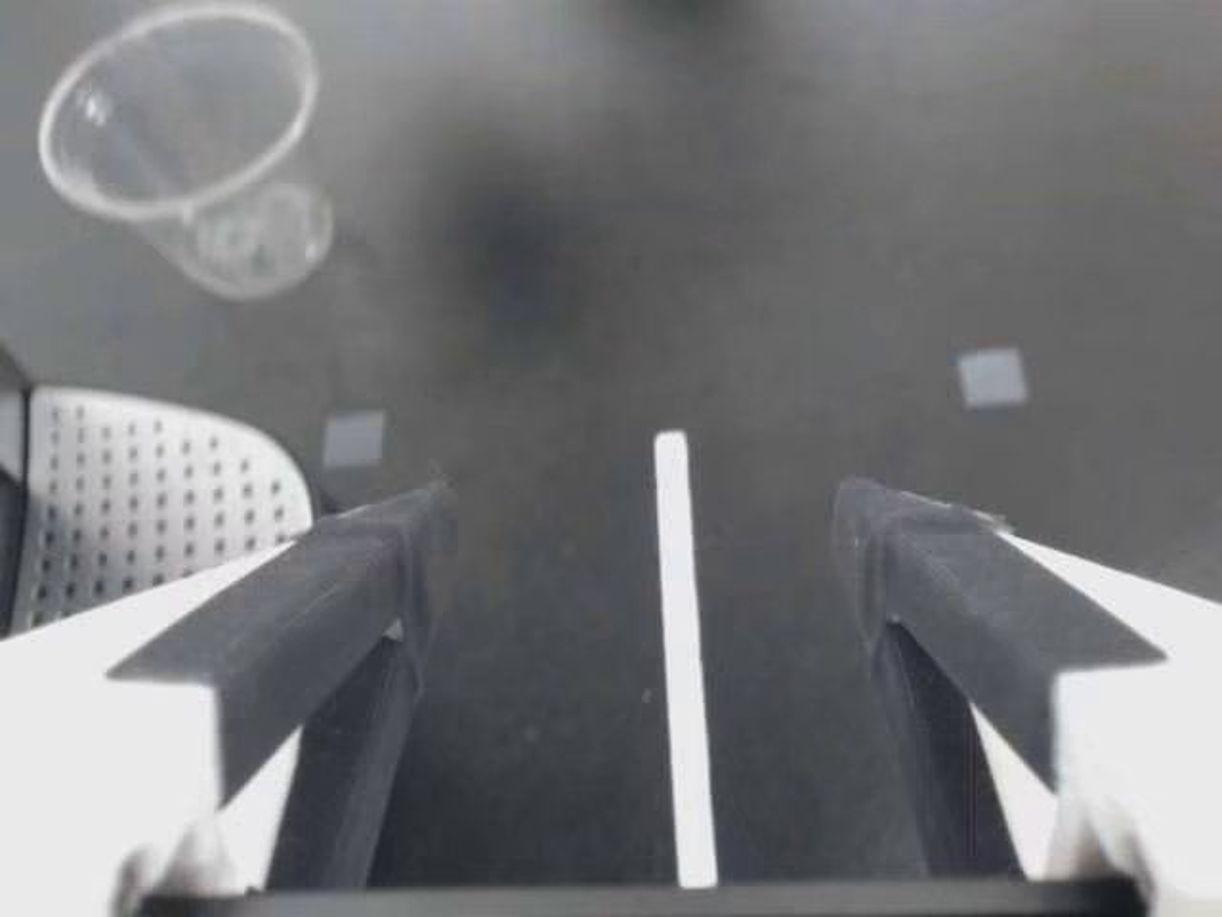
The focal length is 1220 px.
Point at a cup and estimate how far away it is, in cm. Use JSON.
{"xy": [172, 128], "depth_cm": 43.1}
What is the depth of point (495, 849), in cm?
33.4
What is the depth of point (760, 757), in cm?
33.7
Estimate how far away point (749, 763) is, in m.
0.337
